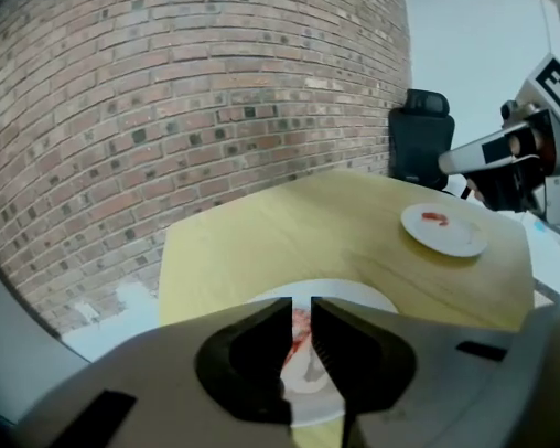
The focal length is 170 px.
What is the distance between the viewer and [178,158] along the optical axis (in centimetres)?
50.0

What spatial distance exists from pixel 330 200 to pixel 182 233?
13.51 inches

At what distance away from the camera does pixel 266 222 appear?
332 mm

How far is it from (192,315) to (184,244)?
0.174 metres

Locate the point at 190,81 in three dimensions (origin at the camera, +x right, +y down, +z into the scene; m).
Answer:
(-0.304, -0.448, 0.401)

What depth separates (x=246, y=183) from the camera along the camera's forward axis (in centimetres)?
65.4

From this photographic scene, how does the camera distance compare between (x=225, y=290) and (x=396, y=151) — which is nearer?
(x=225, y=290)

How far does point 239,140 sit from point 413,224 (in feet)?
1.949

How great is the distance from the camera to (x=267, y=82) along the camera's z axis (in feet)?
1.643

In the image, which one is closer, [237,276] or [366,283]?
[366,283]

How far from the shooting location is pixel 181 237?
1.114ft

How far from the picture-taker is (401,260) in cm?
18.0

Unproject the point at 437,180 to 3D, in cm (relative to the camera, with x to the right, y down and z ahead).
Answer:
(108.4, -29.5, 83.1)

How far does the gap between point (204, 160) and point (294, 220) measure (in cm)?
43.0

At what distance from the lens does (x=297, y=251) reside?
0.795ft

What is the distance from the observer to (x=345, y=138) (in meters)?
0.771

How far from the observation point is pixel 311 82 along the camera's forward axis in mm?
561

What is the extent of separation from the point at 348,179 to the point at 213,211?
401 mm

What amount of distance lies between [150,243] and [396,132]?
4.728 feet

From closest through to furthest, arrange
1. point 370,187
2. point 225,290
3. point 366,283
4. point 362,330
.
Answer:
point 362,330, point 366,283, point 225,290, point 370,187

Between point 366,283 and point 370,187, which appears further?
point 370,187

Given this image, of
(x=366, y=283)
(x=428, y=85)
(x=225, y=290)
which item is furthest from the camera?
(x=428, y=85)

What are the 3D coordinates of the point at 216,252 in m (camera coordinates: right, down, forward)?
(-0.108, 0.048, 0.277)
